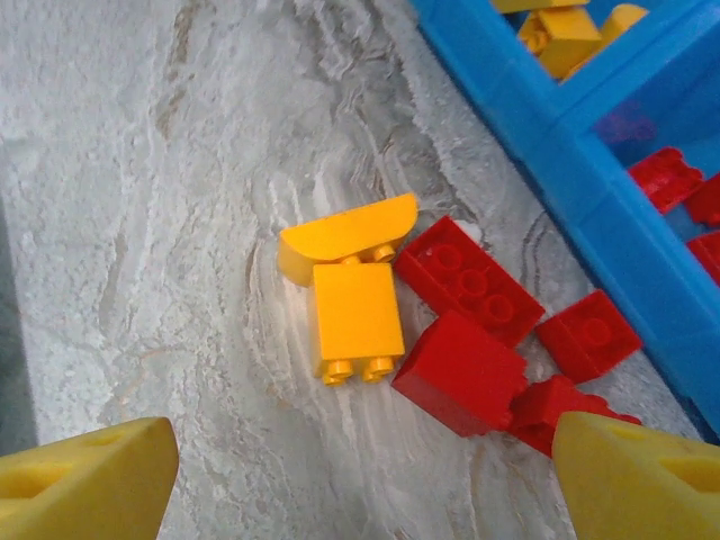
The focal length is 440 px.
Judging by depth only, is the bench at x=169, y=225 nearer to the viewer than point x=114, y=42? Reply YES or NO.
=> YES
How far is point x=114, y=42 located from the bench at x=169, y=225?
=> The segment joining point x=114, y=42 and the bench at x=169, y=225 has a length of 12.4 cm.
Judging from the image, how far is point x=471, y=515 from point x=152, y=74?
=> Measured in 3D, the distance from point x=471, y=515 to point x=152, y=74 is 26.7 cm.
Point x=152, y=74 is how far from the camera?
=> The camera sees point x=152, y=74 at a depth of 23.8 cm.
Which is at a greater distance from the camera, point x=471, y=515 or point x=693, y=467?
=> From the camera's viewpoint, the farther of point x=471, y=515 and point x=693, y=467 is point x=471, y=515.
